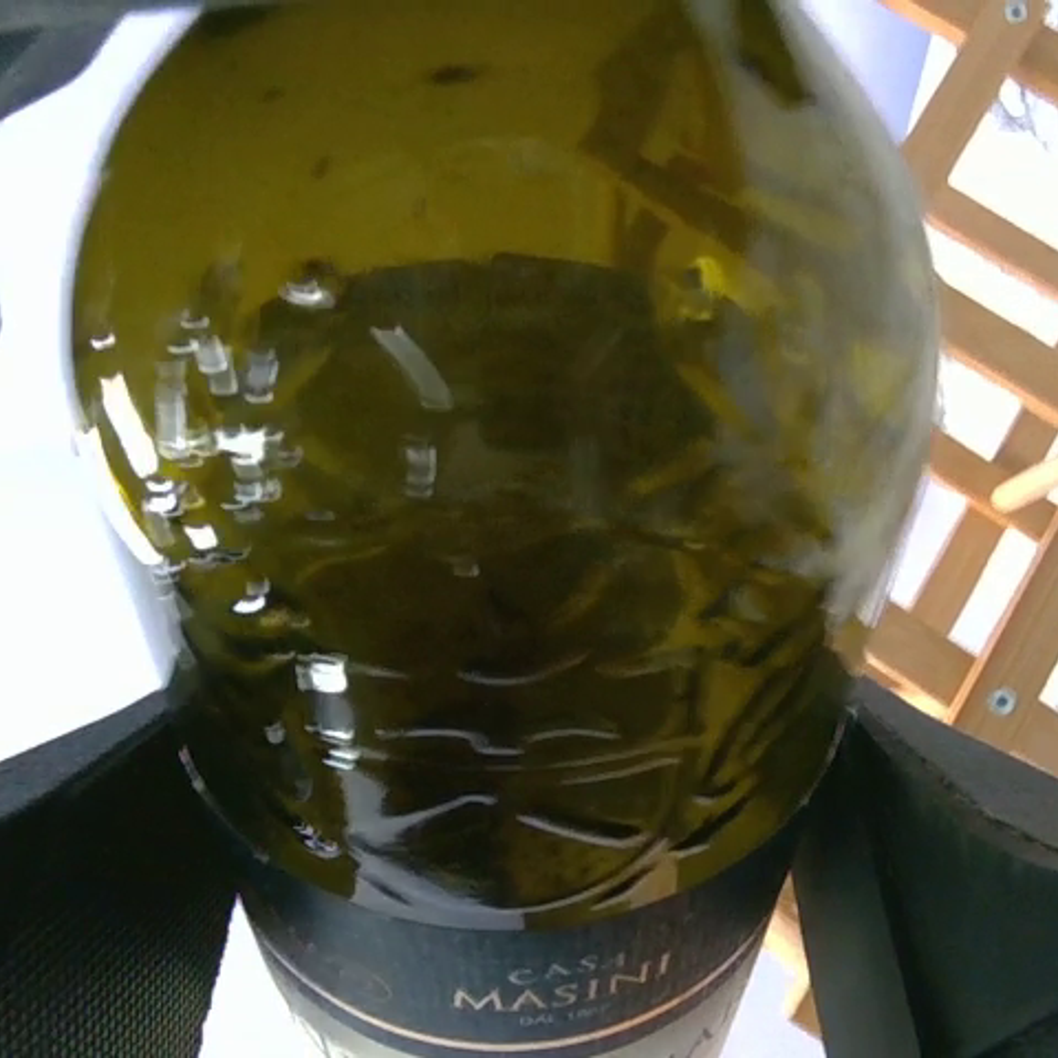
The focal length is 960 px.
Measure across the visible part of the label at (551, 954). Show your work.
True size ≈ 5.5 cm
Edges: (272, 973), (758, 941)
Size in pixels = √((758 − 272)² + (973 − 941)²) = 487 px
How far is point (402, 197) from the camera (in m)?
0.068
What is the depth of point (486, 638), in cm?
7.5
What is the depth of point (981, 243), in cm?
43.5
